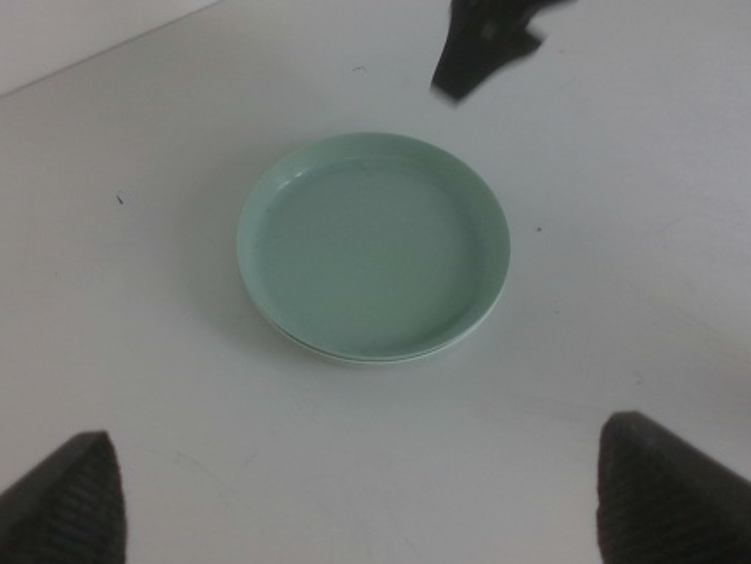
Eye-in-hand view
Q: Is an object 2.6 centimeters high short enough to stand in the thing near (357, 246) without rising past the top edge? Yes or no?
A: No
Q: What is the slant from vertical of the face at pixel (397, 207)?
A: 90°
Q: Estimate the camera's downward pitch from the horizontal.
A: 58°
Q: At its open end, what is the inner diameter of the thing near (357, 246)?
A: 17.8 centimeters
